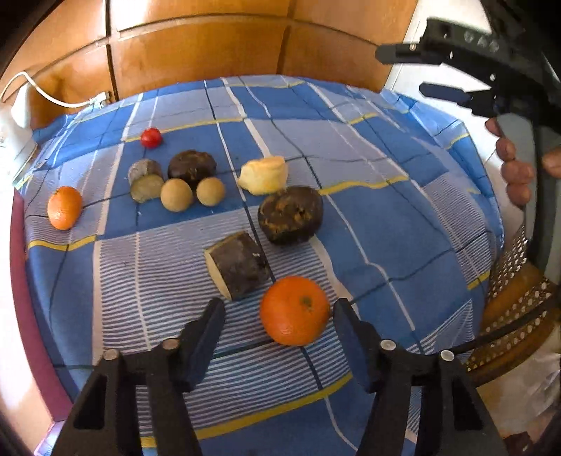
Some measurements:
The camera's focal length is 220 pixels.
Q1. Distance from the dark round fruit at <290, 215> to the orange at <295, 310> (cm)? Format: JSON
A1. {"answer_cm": 6.6}

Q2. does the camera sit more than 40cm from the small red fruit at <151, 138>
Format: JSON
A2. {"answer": false}

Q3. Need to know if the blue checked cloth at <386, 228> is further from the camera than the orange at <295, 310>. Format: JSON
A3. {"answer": true}

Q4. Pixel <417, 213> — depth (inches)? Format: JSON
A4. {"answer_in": 7.6}

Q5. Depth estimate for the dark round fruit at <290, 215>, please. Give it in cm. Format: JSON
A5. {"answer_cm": 14.3}

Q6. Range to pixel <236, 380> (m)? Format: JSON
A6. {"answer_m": 0.104}

